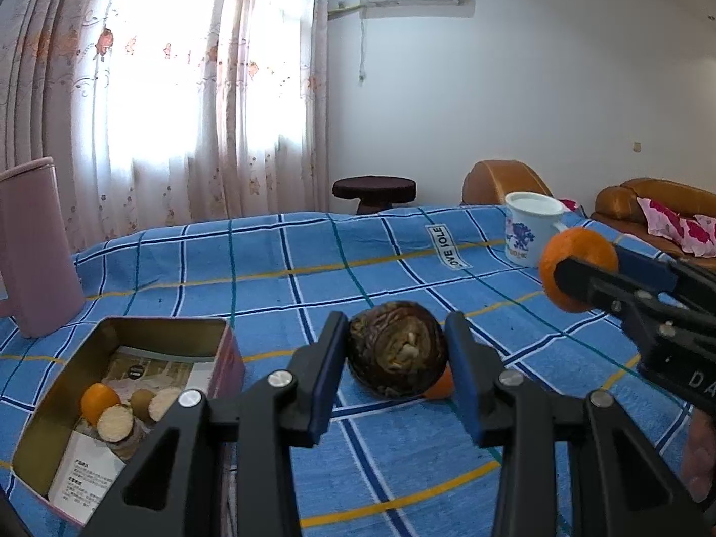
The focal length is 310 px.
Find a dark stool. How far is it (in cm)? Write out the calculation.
Location: (378, 194)
Endpoints: (338, 197), (416, 190)
Apparent size = √((416 − 338)² + (197 − 190)²) = 78 px
Physical size ≈ 54.8 cm
Depth = focal length × physical size ÷ apparent size = 310 × 54.8 ÷ 78 = 217.8 cm
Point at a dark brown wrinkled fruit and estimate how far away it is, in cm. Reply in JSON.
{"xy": [397, 344], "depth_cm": 10.1}
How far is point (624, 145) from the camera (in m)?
2.13
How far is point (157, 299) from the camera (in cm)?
30.5
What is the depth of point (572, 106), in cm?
213.8
